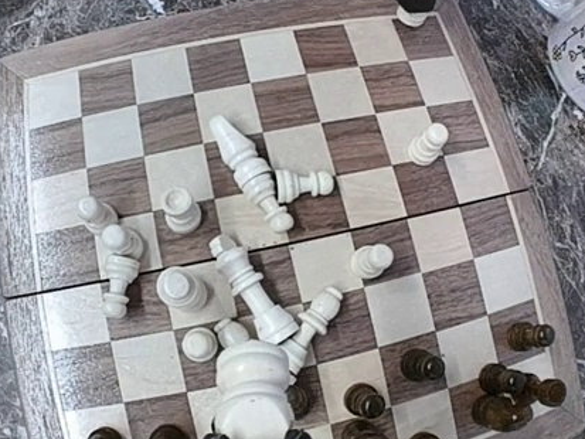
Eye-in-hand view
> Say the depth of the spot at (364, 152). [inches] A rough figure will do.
10 inches
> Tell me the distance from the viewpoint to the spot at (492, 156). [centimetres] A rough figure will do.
25 centimetres
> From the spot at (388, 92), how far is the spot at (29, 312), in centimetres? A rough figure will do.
22 centimetres
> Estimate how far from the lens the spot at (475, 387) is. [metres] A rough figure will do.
0.22 metres
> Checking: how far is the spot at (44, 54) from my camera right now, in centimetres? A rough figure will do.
24 centimetres
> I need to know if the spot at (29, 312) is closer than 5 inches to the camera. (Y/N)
N
